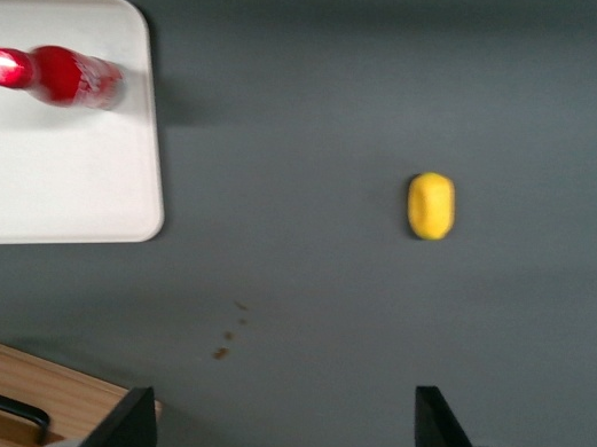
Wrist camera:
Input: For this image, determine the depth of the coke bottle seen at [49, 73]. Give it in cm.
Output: about 36.2 cm
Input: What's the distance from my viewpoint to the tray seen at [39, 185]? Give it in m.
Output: about 0.521 m
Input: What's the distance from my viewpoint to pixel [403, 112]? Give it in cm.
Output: about 52.9 cm
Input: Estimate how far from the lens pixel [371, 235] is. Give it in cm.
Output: about 56.1 cm
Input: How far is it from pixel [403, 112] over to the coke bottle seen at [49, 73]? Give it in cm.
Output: about 36.6 cm
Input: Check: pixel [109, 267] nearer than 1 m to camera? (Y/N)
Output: Y
